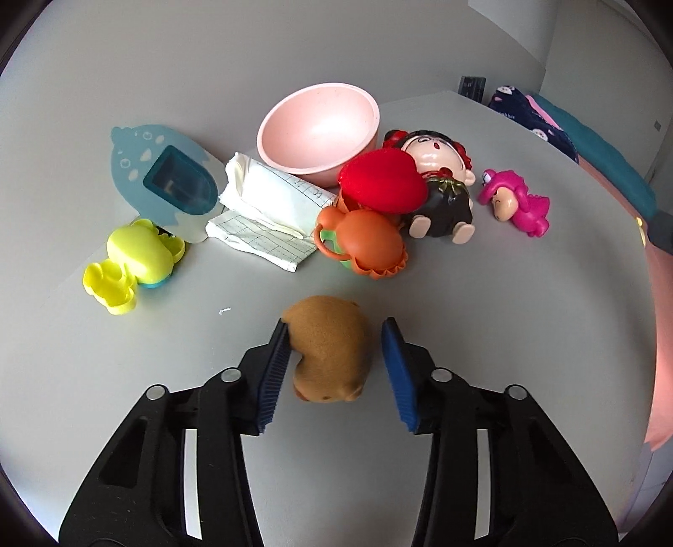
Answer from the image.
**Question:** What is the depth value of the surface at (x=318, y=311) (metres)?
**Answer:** Around 0.105 m.

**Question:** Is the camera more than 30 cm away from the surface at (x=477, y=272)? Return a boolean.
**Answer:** false

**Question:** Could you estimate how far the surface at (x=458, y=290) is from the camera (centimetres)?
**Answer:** 14.7 cm or so.

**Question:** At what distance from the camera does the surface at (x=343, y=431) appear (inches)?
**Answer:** The surface at (x=343, y=431) sits about 4.0 in away.

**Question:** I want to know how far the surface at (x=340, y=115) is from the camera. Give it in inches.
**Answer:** Its depth is about 7.1 in.

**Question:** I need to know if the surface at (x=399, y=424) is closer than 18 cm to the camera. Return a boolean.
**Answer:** true

